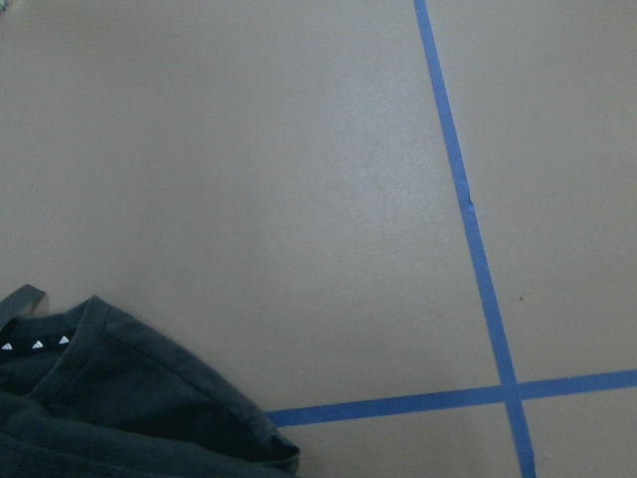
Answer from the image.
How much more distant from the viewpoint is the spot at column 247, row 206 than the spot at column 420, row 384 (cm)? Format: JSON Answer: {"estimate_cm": 5.1}
